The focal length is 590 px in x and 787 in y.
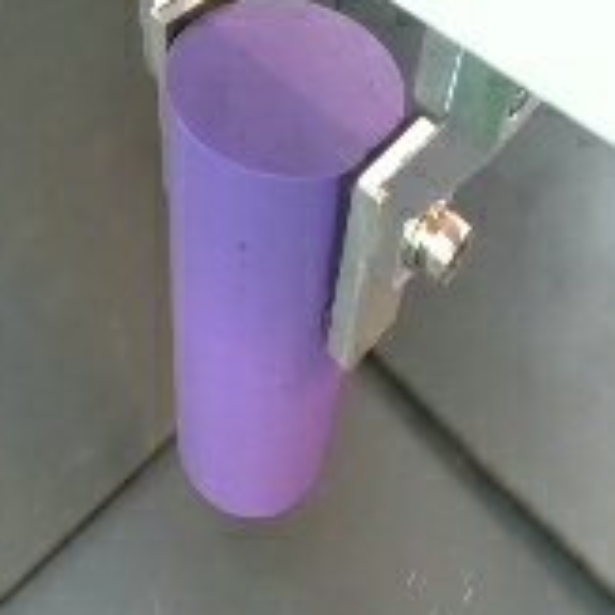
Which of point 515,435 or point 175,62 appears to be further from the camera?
point 515,435

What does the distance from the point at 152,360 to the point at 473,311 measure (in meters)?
0.152

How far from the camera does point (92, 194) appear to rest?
0.822 feet

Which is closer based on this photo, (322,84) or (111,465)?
(322,84)

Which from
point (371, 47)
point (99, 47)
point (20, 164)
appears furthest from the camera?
point (99, 47)

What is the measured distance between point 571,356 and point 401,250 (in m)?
0.183

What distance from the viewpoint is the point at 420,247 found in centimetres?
11.9

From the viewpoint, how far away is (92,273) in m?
0.250

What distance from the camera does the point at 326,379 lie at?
158 mm

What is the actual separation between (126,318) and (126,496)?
62 millimetres

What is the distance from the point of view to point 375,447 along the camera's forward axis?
0.965 ft

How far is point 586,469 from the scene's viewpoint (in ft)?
0.874

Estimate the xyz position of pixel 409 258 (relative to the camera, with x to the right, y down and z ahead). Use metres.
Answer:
(0.020, -0.007, 0.121)

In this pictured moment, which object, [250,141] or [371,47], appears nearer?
[250,141]

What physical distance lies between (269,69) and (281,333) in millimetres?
44

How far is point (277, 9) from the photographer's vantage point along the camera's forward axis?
0.146 m

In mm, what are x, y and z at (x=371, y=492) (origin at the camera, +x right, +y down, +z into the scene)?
(30, 66, 282)

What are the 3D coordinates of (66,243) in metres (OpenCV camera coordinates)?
(-0.103, -0.021, 0.243)

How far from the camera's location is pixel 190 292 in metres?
0.141

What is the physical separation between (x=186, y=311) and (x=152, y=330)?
0.129m

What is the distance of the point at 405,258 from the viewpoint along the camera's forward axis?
121 millimetres

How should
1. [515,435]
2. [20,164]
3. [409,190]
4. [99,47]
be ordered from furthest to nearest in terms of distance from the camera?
[515,435]
[99,47]
[20,164]
[409,190]

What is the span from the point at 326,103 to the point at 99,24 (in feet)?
0.543
